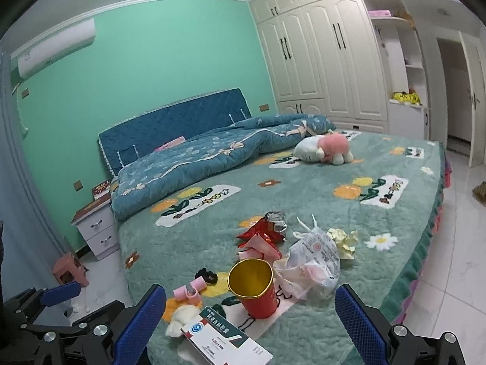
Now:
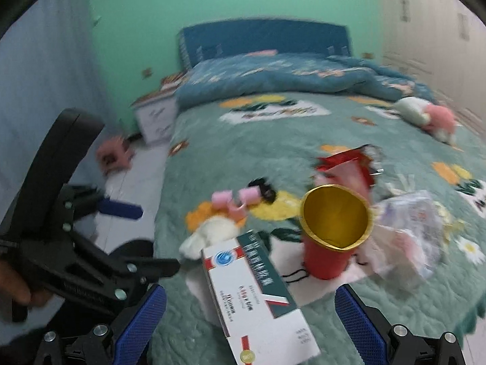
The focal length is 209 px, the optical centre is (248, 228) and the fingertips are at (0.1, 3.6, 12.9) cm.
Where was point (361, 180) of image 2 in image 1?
[268, 243]
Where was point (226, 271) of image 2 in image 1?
[200, 334]
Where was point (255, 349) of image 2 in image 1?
out of view
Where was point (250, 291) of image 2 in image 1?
[218, 339]
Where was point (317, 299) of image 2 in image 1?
[265, 331]
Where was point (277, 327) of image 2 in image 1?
[241, 352]
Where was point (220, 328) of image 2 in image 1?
out of view
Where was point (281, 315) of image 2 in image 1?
[241, 344]
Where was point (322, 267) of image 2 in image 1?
[258, 311]
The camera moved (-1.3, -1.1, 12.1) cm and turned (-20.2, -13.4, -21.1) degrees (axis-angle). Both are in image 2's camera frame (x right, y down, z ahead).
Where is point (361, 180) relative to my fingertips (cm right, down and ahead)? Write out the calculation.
Same point in image 1: (268, 243)
Lens distortion: too large to triangulate
Depth by eye ≈ 23.7 cm
Right of the camera ≈ 14.8 cm
Down from the camera ≈ -6.2 cm
From the fingertips = (right, down, depth) - fingertips = (14.8, -6.2, 23.7) - (0.1, 3.6, 12.9) = (14.7, -9.8, 10.8) cm
Between the fingers? no
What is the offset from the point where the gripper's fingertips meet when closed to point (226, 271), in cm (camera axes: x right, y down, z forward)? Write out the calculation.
Same point in image 1: (200, 334)
Lens distortion: too large to triangulate
Depth by eye ≈ 18.9 cm
Right of the camera = (x - centre x) × depth / focal length = (226 - 248) × 18.9 / 209 = -2.0 cm
Down from the camera = (y - centre y) × depth / focal length = (271 - 228) × 18.9 / 209 = 3.9 cm
From the fingertips = (right, down, depth) - fingertips = (-2.0, 3.9, 18.9) - (0.1, 3.6, 12.9) = (-2.1, 0.3, 6.0) cm
Between the fingers? no
